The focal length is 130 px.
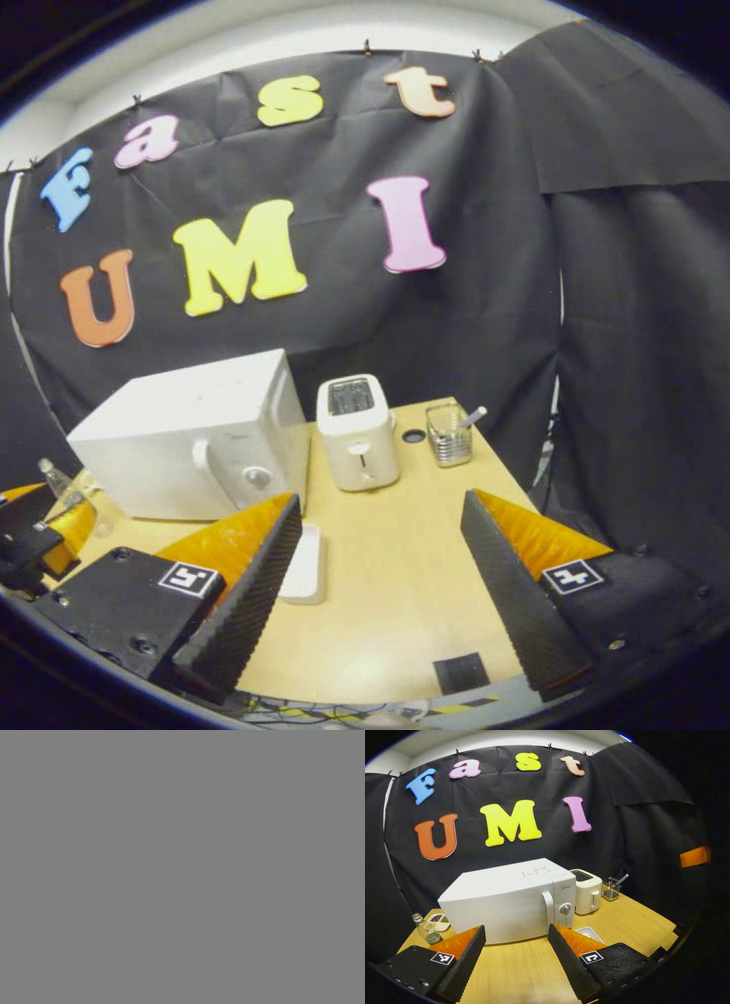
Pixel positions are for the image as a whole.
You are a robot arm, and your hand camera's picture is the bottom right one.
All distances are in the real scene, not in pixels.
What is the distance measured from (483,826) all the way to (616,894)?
0.81 metres

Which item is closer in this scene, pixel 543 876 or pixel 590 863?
pixel 543 876

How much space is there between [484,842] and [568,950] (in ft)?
2.39

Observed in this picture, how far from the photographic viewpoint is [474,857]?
65.6 cm

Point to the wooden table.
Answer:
(512, 970)

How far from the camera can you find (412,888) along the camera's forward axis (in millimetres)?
489

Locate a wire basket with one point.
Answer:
[610,889]

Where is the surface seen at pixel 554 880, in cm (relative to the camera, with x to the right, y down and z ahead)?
(2.0, 3.9, 34.1)

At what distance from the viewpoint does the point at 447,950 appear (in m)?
0.06

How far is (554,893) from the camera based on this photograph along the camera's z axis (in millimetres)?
349

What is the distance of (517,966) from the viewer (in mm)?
267

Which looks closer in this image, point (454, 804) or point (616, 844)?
point (454, 804)

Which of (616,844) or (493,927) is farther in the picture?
(616,844)

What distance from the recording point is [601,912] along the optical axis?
1.658 ft

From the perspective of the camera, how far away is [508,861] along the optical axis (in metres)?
0.74

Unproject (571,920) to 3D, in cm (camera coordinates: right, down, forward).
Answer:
(9.0, 20.0, 40.9)

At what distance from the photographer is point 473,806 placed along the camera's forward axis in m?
0.60

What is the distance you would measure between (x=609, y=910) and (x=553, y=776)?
997mm

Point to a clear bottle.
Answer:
[425, 930]

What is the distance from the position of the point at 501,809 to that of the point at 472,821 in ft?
0.63

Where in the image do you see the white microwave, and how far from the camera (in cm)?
(504, 900), 30.5 cm

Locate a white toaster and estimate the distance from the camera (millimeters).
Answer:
(587, 896), 472 millimeters
